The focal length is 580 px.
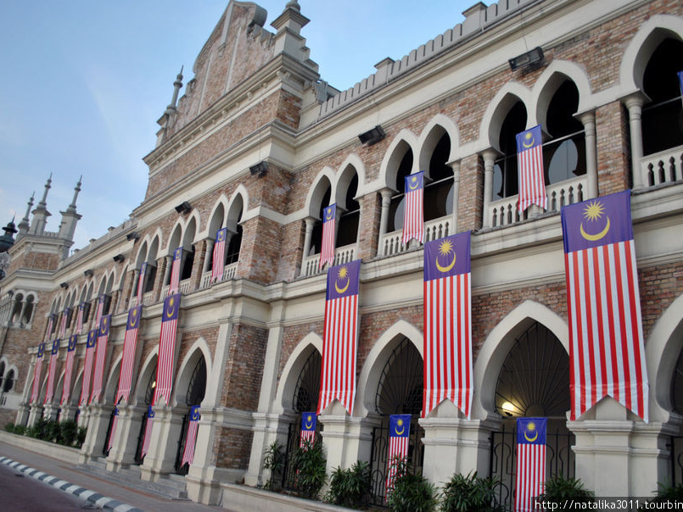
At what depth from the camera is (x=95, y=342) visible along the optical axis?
20917mm

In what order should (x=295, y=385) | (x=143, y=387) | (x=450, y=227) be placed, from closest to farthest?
(x=450, y=227), (x=295, y=385), (x=143, y=387)

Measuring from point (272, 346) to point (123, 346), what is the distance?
7855 millimetres

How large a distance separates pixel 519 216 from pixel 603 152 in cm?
171

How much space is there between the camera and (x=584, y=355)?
770 cm

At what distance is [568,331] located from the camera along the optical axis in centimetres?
801

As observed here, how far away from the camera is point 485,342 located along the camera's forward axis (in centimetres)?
924

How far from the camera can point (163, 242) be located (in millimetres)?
19284

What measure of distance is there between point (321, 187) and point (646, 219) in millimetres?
8179

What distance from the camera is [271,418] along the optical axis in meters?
12.8

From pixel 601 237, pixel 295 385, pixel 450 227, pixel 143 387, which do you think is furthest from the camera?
pixel 143 387

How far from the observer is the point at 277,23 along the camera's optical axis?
1617 centimetres

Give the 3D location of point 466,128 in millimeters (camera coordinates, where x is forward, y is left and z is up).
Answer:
(11092, -2371, 2430)

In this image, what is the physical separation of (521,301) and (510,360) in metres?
3.58

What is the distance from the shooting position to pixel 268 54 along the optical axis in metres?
16.3

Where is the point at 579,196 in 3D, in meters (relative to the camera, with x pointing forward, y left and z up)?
(9.06, -3.69, 0.93)

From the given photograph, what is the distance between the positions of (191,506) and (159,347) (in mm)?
5378

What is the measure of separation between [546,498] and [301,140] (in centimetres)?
1055

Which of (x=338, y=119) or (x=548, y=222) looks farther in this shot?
(x=338, y=119)

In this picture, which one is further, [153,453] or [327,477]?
[153,453]

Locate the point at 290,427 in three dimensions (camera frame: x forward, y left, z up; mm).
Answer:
(12903, 1135, -3824)

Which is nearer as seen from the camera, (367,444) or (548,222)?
(548,222)

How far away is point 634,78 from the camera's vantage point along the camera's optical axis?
8691mm
